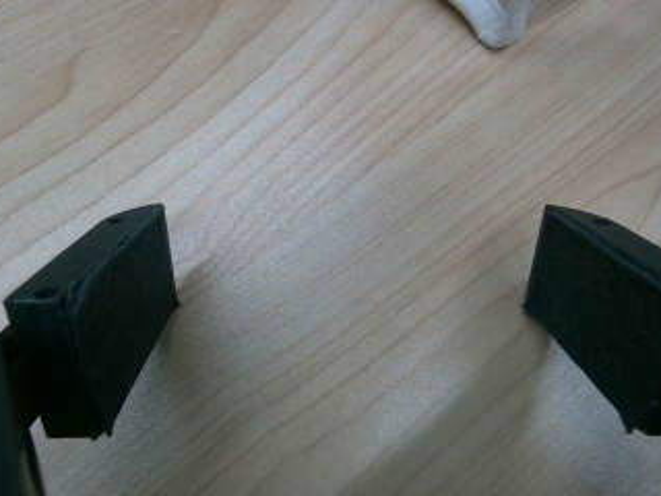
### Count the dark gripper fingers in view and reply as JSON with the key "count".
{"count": 2}

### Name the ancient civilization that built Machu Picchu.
The Inca

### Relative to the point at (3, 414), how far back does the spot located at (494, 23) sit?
Approximately 3.3 inches.

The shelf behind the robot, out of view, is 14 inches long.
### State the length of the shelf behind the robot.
14 inches

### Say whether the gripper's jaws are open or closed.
The gripper's jaws are open, with a wide gap between them.

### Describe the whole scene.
Two dark gripper fingers reach in from the left and right sides over a pale surface with a wood grain. The area between them is empty, and part of a whitish object shows at the top edge.

